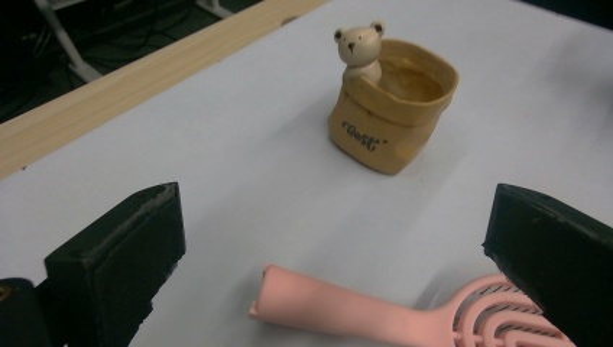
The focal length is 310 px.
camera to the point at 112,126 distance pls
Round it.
The scene depth at the point at 112,126 is 11 inches.
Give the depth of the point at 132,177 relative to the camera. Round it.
Along the camera's viewing axis, the point at 132,177 is 10 inches out.
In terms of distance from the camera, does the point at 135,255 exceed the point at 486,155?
nope
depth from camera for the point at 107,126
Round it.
In this image, the depth of the point at 107,126 is roughly 11 inches.
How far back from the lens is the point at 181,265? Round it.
Seen from the camera, the point at 181,265 lies at a depth of 8 inches.
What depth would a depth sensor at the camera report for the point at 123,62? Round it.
The photo places the point at 123,62 at a depth of 56 inches.
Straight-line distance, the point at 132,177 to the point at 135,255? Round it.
As the crow flies, the point at 132,177 to the point at 135,255 is 8 inches.
